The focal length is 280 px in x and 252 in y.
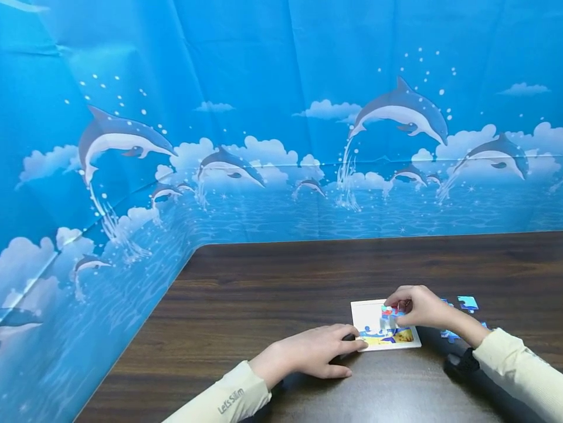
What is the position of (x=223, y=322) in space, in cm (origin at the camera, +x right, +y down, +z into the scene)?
(-11.3, 24.7, 58.4)

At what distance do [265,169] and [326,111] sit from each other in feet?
0.662

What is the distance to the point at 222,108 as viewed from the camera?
588 mm

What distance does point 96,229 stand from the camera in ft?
1.798

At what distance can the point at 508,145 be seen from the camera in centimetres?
49.6

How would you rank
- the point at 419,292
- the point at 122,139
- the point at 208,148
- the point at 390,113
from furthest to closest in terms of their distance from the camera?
1. the point at 208,148
2. the point at 122,139
3. the point at 390,113
4. the point at 419,292

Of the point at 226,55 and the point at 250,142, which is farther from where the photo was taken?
the point at 250,142

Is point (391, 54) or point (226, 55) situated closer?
point (391, 54)

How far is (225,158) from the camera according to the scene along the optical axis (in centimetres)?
65.6

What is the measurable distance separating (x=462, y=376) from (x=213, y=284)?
0.529 m

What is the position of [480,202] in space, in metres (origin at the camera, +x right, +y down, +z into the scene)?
(0.467, -0.025, 0.588)

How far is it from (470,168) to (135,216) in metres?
0.719

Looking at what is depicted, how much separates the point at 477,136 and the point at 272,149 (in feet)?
1.392

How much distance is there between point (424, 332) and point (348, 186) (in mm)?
364

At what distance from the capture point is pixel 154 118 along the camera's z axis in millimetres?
620

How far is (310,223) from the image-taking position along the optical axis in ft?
2.355

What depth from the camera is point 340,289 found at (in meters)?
0.574

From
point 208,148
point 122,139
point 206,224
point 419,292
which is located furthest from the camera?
point 206,224

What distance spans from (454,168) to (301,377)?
1.750ft

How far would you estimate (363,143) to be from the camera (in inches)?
22.36

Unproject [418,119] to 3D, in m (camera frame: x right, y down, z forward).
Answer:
(0.267, -0.202, 0.509)

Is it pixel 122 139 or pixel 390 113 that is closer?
pixel 390 113

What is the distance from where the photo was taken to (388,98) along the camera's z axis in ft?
1.656
